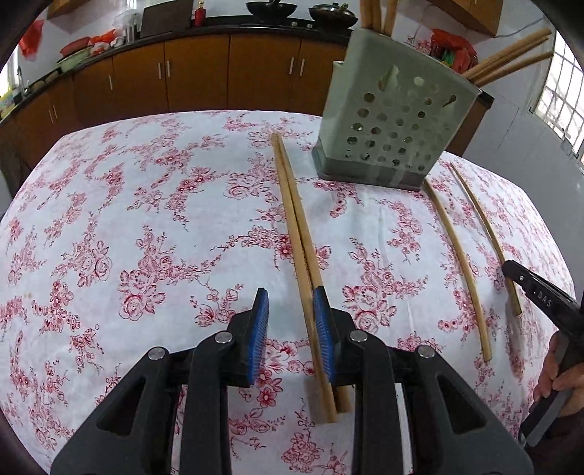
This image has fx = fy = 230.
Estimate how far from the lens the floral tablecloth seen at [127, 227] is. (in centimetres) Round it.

14 cm.

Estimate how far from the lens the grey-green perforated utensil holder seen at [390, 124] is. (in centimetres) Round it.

16 cm.

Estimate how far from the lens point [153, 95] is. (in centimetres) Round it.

96 cm.

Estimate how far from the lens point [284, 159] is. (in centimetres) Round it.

21 cm.

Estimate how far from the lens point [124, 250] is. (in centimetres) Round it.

13 cm.

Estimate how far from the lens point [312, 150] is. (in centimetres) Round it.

23 cm.

